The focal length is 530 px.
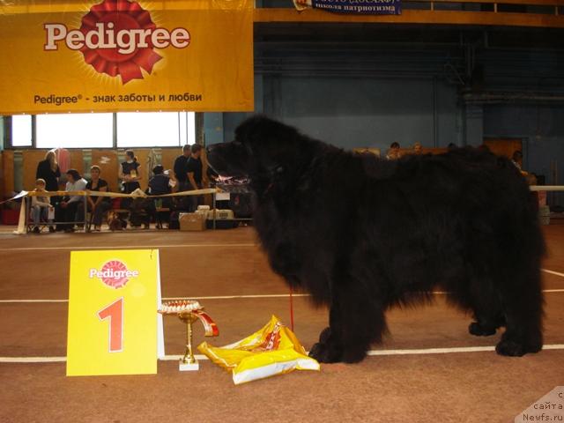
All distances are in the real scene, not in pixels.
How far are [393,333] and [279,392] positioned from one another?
4.47 ft

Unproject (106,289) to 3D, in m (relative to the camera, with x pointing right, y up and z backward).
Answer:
(-0.94, -0.42, -2.82)

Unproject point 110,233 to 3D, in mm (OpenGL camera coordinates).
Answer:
(-3830, -502, -11758)

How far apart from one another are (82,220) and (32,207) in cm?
144

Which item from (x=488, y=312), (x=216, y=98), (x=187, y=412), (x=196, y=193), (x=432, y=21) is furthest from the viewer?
(x=432, y=21)

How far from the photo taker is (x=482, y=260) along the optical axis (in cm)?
293

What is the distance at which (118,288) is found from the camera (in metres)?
2.82

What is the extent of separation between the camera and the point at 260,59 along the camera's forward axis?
1650 centimetres

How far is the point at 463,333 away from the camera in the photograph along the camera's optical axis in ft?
11.5

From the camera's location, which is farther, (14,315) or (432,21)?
(432,21)

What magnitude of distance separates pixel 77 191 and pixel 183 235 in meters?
3.38

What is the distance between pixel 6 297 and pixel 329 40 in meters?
13.4

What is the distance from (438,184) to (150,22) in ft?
26.6

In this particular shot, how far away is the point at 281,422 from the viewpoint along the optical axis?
2.07 meters

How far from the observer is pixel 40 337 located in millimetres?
3498

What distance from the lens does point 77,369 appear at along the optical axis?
2.69 meters

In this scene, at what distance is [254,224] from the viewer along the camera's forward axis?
303 cm

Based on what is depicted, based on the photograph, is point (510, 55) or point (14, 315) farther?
point (510, 55)

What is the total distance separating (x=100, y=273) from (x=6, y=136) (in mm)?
18164

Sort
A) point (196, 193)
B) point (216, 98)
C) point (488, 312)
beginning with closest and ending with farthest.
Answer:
point (488, 312) → point (216, 98) → point (196, 193)

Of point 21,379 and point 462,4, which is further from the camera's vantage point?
point 462,4

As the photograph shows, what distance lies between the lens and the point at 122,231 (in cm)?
1261

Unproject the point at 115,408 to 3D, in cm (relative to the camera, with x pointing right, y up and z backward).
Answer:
(-72, -84, -225)
